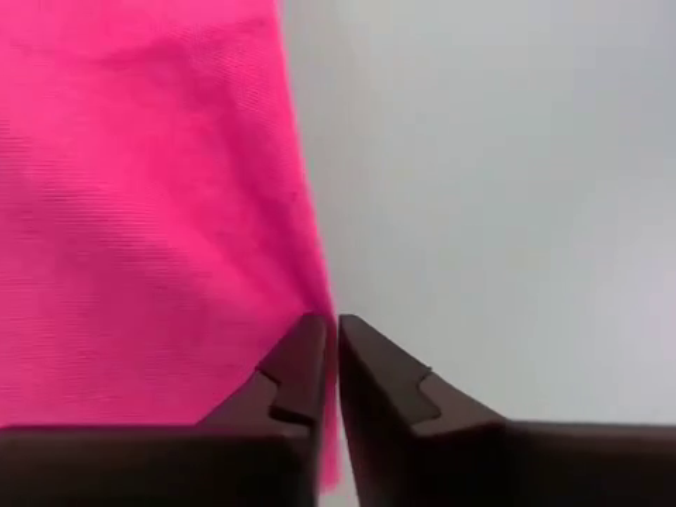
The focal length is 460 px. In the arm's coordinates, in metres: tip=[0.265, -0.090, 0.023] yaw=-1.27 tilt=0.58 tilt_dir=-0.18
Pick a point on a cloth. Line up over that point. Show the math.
Cloth: pixel (78, 269)
Spot straight below the gripper: (302, 331)
Offset right in the picture ≈ -0.060 m
Offset up in the picture ≈ 0.016 m
Picture right, in the arm's axes = (cos(yaw), sin(yaw)) = (cos(-1.27), sin(-1.27)) = (0.296, -0.955)
Picture up, in the arm's axes = (-sin(yaw), cos(yaw)) = (0.955, 0.296)
Move = offset right × picture right + offset up × picture up = -0.060 × (0.296, -0.955) + 0.016 × (0.955, 0.296) = (-0.002, 0.062) m
New position = tip + move = (0.265, -0.090) + (-0.002, 0.062) = (0.263, -0.028) m
Length of the move = √((-0.002)² + 0.062²) = 0.062 m
Already lined up (within 0.02 m)? 0.062 ≥ 0.02, so no
